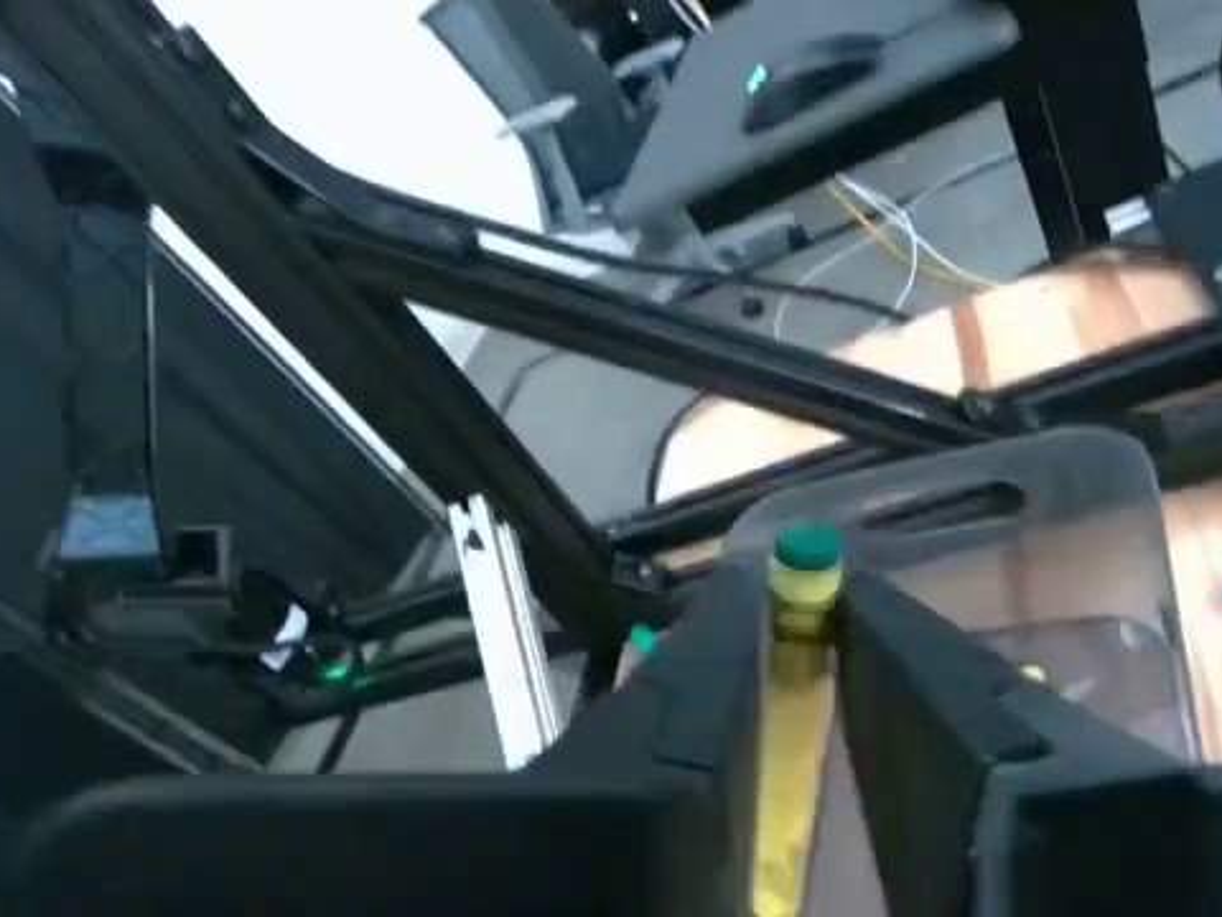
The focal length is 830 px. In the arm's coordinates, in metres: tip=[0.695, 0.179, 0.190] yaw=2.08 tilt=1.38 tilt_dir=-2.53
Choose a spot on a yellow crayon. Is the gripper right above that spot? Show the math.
Yellow crayon: at (787, 671)
Spot straight below the gripper: (806, 600)
Error right in the picture ≈ -0.003 m
Error up in the picture ≈ -0.010 m
Picture right, in the arm's axes = (cos(yaw), sin(yaw)) = (cos(2.08), sin(2.08)) = (-0.487, 0.873)
Picture up, in the arm's axes = (-sin(yaw), cos(yaw)) = (-0.873, -0.487)
Move = error right × picture right + error up × picture up = -0.003 × (-0.487, 0.873) + (-0.010) × (-0.873, -0.487) = (0.010, 0.002) m
Goal = tip + move = (0.695, 0.179) + (0.010, 0.002) = (0.705, 0.181) m
Distance to move = √(0.010² + 0.002²) = 0.010 m
Lined up (within 0.02 m)? 0.010 < 0.02, so yes
